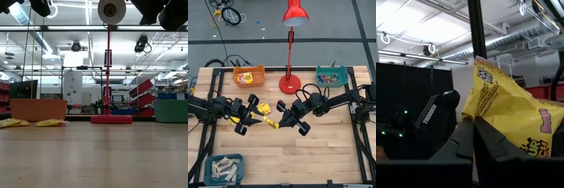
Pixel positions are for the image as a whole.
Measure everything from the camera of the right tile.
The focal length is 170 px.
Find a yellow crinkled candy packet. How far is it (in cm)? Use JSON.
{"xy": [508, 112], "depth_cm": 11.7}
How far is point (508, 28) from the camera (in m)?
4.263
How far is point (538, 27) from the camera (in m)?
3.975
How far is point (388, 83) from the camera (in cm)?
208.8
